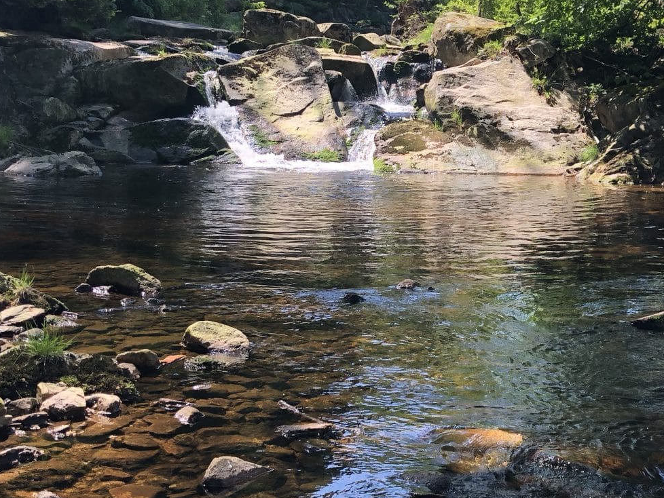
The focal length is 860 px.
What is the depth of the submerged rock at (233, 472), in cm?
441.4
